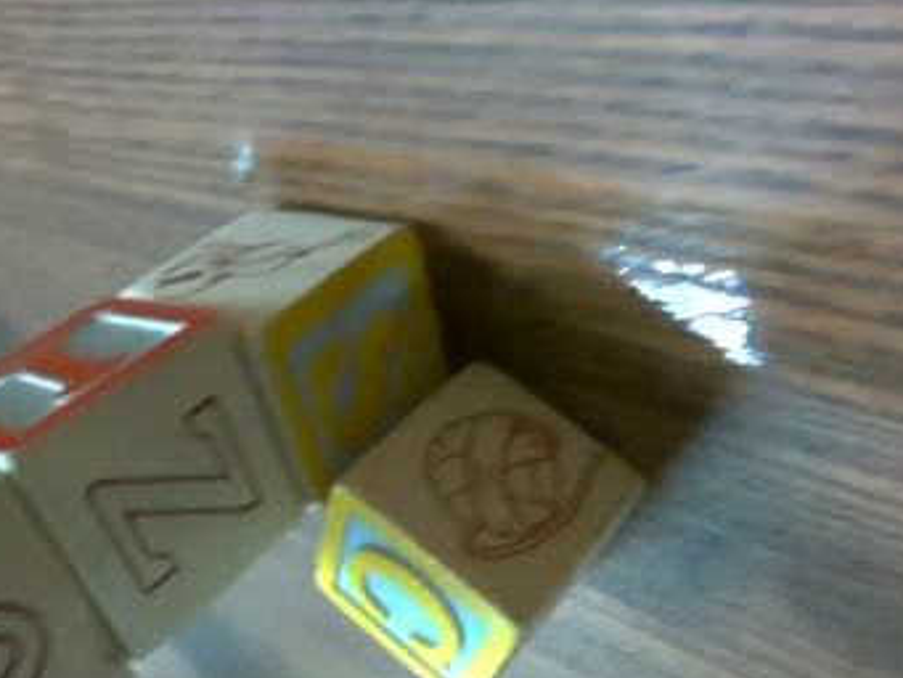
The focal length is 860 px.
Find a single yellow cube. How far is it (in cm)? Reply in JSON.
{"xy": [475, 538], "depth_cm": 10.3}
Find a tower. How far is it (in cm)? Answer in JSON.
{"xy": [94, 472], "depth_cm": 9.0}
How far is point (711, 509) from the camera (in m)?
0.110
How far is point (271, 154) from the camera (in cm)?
12.6
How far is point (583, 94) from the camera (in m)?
0.088
